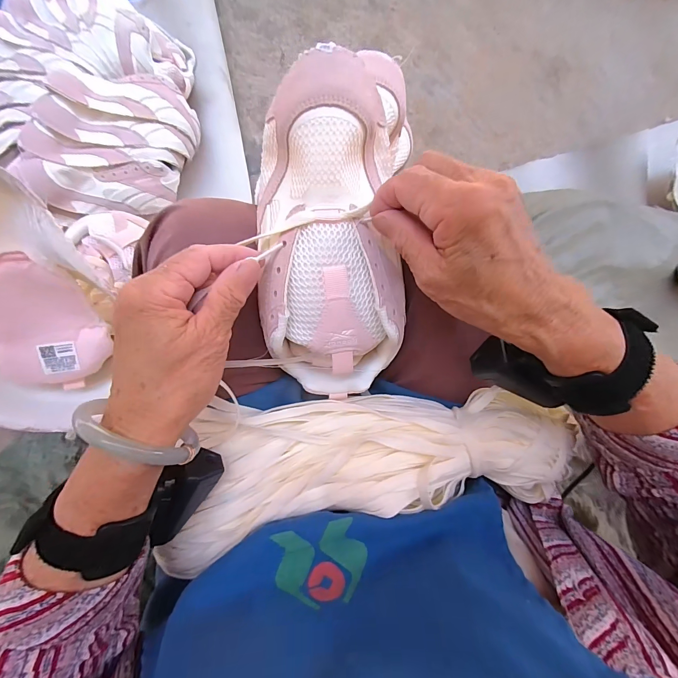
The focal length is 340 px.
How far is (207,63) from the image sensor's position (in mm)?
621

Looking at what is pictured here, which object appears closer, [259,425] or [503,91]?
[259,425]

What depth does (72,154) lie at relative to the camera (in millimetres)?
490

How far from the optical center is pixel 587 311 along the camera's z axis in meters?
0.180

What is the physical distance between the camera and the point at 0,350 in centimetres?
26.0

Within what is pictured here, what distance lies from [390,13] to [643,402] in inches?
34.28

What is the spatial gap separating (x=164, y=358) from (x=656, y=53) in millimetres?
1237

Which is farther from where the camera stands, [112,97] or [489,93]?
[489,93]

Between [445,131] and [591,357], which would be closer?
[591,357]

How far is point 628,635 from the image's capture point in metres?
0.171

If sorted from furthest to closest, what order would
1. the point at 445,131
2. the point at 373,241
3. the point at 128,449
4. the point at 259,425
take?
the point at 445,131
the point at 259,425
the point at 373,241
the point at 128,449

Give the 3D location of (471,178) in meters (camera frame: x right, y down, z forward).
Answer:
(0.069, -0.083, 0.176)

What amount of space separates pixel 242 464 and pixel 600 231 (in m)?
0.633

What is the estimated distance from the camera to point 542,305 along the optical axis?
0.177 meters

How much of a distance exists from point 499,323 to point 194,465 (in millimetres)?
222

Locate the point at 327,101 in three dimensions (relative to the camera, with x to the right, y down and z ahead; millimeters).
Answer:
(-6, -131, 186)

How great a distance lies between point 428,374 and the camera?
11.86 inches

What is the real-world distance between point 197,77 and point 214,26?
0.096m

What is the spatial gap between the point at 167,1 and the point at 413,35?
1.565 feet

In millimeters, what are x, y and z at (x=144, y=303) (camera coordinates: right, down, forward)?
(-99, -18, 173)

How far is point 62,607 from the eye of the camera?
17.5 centimetres

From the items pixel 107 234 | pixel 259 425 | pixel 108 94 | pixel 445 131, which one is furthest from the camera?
pixel 445 131

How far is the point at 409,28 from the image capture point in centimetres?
70.0
